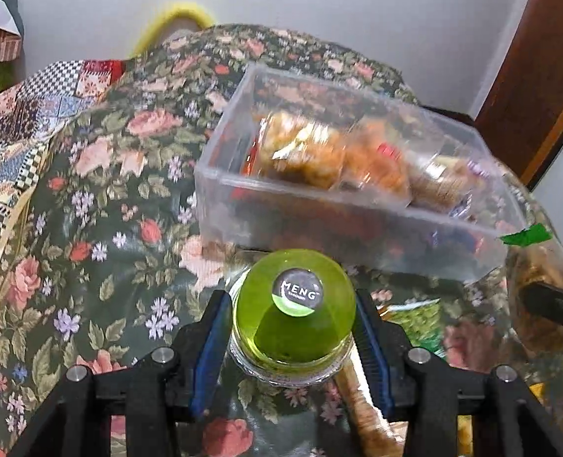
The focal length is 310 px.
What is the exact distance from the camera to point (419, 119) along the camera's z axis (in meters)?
0.28

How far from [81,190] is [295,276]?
24.2 centimetres

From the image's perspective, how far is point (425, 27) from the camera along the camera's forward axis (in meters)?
1.39

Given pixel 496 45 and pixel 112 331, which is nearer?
pixel 112 331

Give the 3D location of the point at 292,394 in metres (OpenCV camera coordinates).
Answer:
(0.006, 0.098, 0.160)

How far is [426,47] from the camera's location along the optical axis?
1.51 meters

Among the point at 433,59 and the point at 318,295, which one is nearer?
the point at 318,295

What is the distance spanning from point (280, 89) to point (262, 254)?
0.16m

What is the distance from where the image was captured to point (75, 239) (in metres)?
0.21

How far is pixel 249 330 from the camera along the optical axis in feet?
0.34

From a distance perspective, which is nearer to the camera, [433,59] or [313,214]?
[313,214]

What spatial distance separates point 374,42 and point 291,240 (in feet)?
5.67

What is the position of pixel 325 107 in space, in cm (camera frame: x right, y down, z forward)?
(4.3, -11.9, 28.1)

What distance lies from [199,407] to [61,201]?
26.6 centimetres

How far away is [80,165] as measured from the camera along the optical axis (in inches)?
10.20

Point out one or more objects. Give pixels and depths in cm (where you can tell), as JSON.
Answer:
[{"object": "green jelly cup", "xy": [292, 316], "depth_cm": 9.2}, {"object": "floral cloth", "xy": [84, 217], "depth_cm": 22.2}, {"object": "clear plastic bin", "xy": [356, 217]}]

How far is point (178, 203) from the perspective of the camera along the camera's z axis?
0.24 metres

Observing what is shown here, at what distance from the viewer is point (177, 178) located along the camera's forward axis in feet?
0.82
